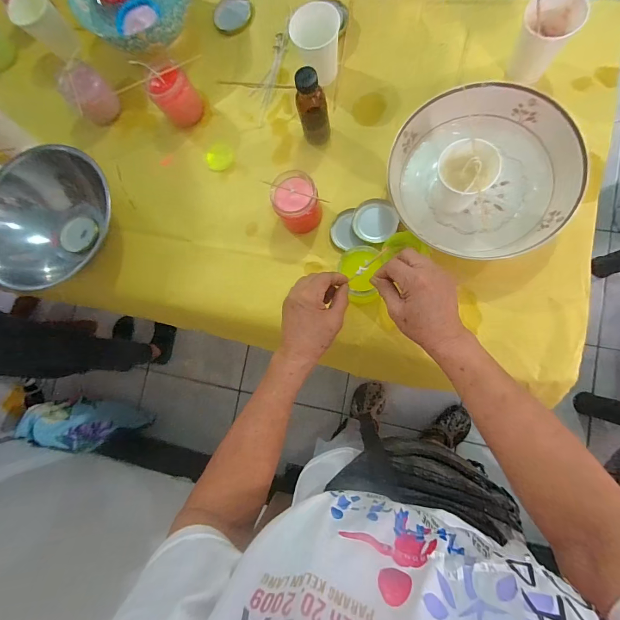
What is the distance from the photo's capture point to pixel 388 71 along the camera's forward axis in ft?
1.724

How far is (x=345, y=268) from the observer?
17.42 inches

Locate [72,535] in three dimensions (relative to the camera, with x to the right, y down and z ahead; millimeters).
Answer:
(-505, 479, 698)

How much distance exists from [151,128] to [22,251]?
28.6cm

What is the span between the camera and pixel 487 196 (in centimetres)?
47.6

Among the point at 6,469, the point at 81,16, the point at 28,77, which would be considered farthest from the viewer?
the point at 6,469

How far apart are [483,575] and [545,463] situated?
0.113 m

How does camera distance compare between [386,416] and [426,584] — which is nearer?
[426,584]

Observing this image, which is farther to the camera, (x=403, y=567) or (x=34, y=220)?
(x=34, y=220)

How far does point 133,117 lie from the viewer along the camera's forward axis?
569mm

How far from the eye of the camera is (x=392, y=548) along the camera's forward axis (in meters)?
0.263

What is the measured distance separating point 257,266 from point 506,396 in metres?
0.385

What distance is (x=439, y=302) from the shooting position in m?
0.353

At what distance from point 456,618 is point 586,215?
49.7 centimetres

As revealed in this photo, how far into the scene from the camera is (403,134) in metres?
0.466

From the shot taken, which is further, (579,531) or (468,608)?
(579,531)

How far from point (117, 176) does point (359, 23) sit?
0.470 meters

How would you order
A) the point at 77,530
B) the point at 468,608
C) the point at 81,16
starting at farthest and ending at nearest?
the point at 77,530 > the point at 81,16 > the point at 468,608

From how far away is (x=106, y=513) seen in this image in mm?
767

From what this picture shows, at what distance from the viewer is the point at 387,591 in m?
0.227

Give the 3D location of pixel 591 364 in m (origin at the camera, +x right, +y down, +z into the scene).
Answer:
(0.862, 0.167, 1.008)

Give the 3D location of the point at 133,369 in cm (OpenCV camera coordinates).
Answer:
(-66.3, 22.3, 123.2)

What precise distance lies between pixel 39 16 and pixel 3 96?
180 mm
